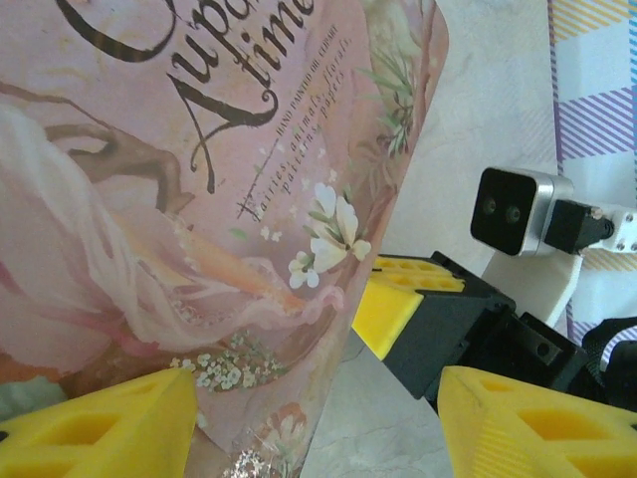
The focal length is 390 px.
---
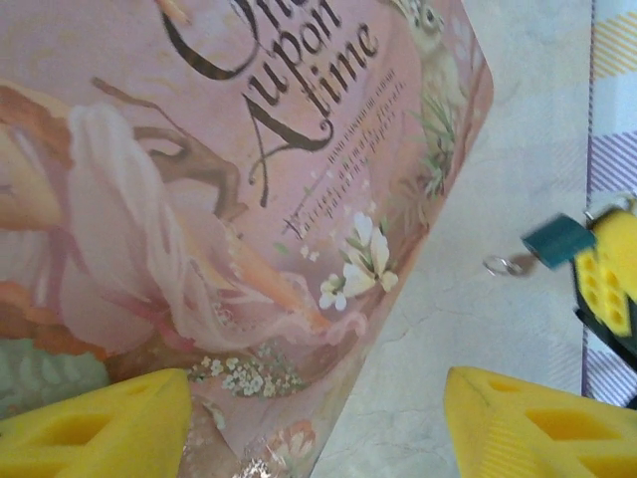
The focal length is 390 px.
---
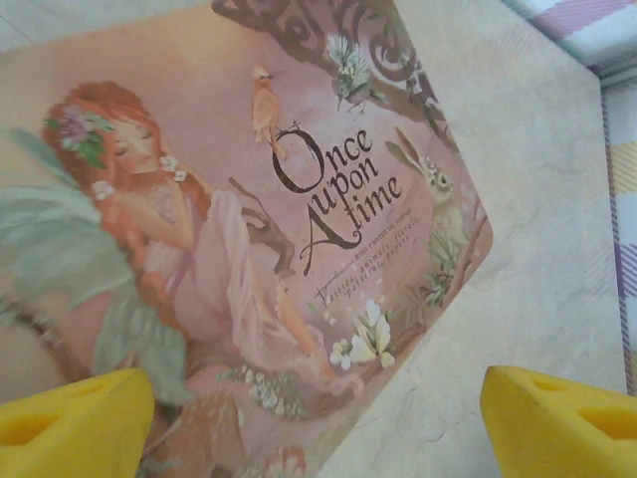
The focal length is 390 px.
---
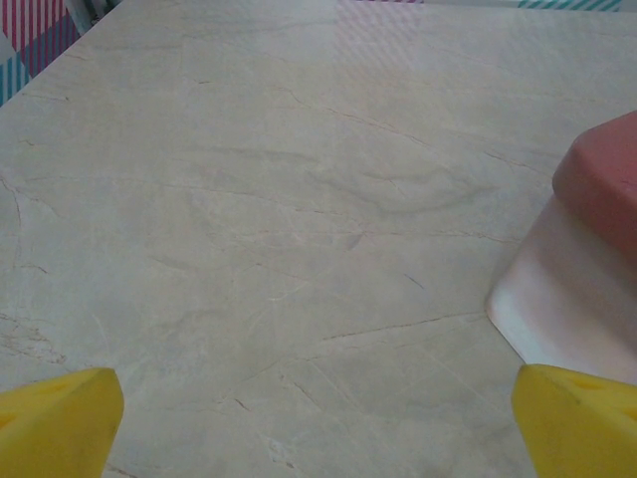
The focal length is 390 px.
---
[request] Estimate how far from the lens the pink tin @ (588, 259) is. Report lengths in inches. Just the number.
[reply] 4.2
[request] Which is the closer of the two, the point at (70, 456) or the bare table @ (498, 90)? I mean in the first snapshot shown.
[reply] point at (70, 456)
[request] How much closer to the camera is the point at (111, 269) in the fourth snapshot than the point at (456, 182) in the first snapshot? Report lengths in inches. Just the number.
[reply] 6.8
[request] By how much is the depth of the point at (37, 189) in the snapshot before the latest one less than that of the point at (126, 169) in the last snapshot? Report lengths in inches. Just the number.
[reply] 4.6
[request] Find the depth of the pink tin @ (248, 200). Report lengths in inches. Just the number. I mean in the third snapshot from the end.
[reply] 4.1
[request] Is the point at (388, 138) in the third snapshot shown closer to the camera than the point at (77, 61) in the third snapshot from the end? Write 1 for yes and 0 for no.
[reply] 0
